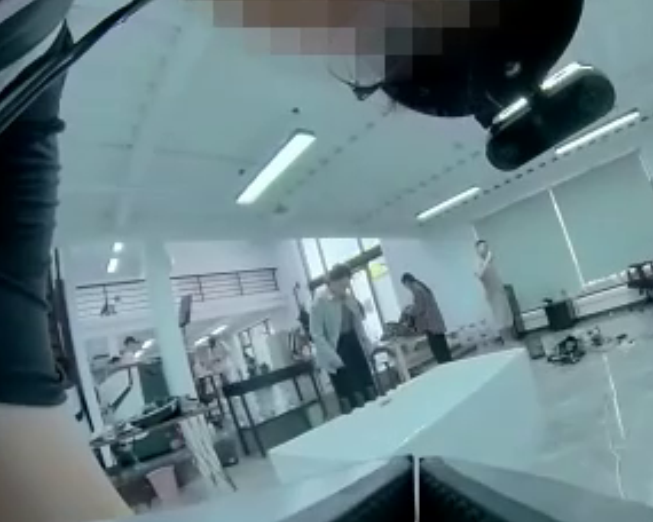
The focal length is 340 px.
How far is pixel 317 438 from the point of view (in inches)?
59.27

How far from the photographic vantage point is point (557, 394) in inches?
87.50

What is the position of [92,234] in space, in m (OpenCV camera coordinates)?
(-2.551, -0.304, 3.618)

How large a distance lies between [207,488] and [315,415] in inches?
64.66

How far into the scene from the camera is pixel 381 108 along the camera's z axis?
10.067ft

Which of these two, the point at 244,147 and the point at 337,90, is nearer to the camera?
the point at 337,90

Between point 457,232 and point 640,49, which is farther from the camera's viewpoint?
point 457,232

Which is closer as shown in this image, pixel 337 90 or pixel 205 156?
pixel 337 90

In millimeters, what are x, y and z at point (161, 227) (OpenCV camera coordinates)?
(-1912, -390, 4010)

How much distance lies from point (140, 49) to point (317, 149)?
192.1 centimetres

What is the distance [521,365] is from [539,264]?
3.397 meters

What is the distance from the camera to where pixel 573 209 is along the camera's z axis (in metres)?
4.055

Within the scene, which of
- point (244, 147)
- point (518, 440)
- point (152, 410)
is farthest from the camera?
point (244, 147)

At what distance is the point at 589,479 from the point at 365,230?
14.240 feet

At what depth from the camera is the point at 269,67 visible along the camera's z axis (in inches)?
93.53

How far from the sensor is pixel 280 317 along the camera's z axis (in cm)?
527.9

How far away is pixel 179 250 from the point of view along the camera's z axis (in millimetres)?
5291

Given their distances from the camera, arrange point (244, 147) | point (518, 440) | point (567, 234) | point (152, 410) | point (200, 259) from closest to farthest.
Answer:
point (518, 440) < point (152, 410) < point (244, 147) < point (567, 234) < point (200, 259)

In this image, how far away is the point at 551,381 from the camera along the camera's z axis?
8.572ft

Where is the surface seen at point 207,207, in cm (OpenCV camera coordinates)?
(-141.5, -63.4, 415.4)

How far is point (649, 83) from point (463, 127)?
7.567 feet

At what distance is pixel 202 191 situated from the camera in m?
3.797

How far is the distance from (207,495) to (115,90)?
3225mm
